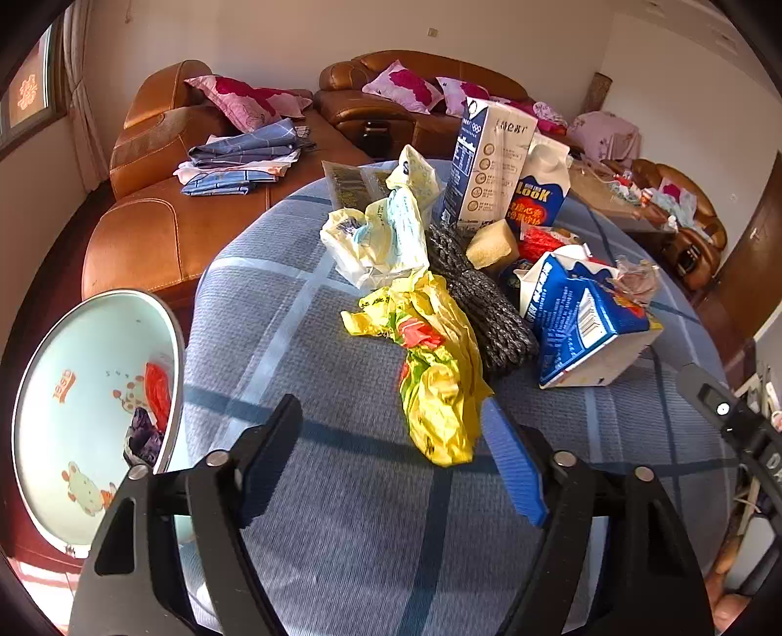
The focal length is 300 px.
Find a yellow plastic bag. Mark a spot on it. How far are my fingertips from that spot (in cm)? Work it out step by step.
Where the fingertips would meet: at (391, 400), depth ≈ 13.1 cm
Yellow plastic bag: at (444, 389), depth ≈ 12.3 cm
Ahead = object depth - fingertip depth = 12.3 - 13.1 = -0.8 cm
Right of the fingertips ≈ 2.2 cm
Down from the fingertips ≈ -0.6 cm
Distance = sqrt(ahead^2 + right^2 + down^2) = sqrt((-0.8)^2 + 2.2^2 + (-0.6)^2) = 2.4 cm
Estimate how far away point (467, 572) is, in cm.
10.0
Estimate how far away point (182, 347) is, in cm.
16.2
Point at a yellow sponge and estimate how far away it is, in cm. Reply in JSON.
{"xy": [492, 243], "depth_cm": 19.5}
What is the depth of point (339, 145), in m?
0.986
